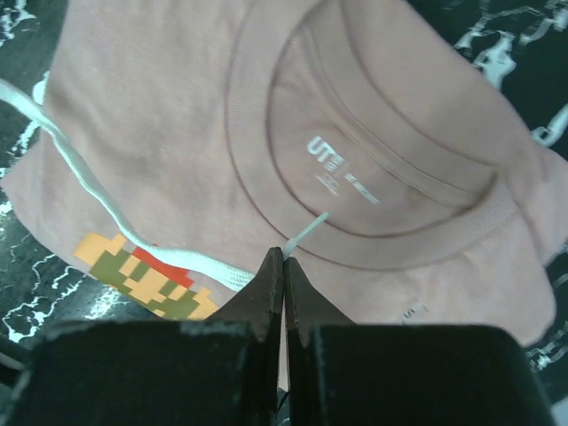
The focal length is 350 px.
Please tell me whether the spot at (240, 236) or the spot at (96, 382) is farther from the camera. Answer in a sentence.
Of the spot at (240, 236) and the spot at (96, 382), the more remote from the camera is the spot at (240, 236).
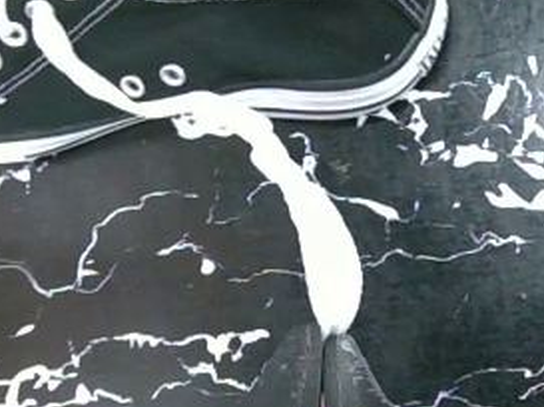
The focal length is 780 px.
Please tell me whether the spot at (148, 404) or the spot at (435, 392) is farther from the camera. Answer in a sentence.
Of the spot at (148, 404) and the spot at (435, 392), the more remote from the camera is the spot at (148, 404).
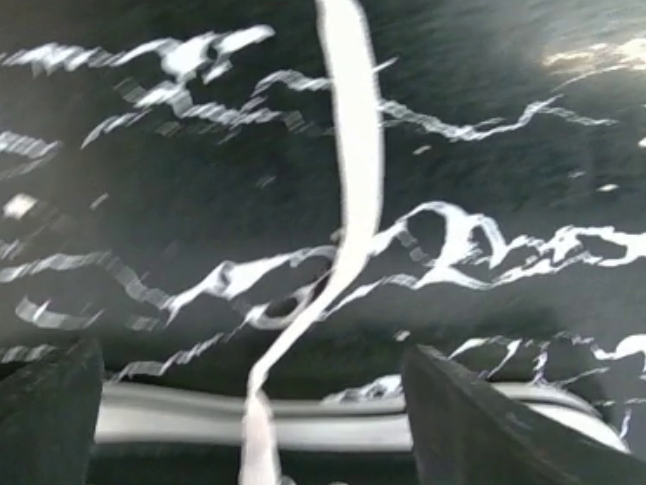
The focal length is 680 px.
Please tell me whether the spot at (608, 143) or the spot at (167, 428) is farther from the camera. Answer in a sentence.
Of the spot at (608, 143) and the spot at (167, 428), the more remote from the camera is the spot at (167, 428).
